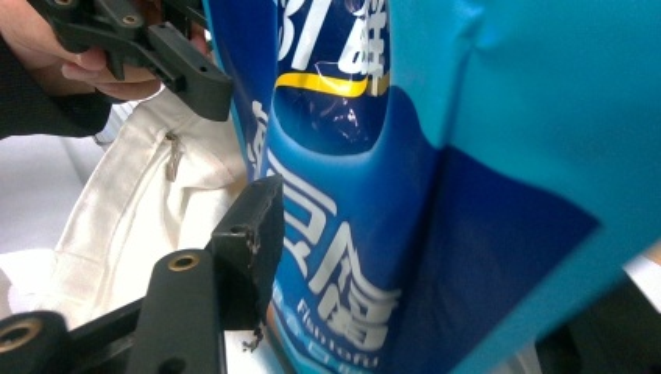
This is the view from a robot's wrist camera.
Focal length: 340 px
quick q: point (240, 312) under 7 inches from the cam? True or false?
True.

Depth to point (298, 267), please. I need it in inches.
About 5.0 inches.

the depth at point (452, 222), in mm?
About 61 millimeters from the camera.

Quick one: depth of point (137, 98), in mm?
Roughly 224 millimeters from the viewpoint.

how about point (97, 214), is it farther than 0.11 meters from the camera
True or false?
True.

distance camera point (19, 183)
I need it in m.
It's roughly 0.349 meters from the lens.

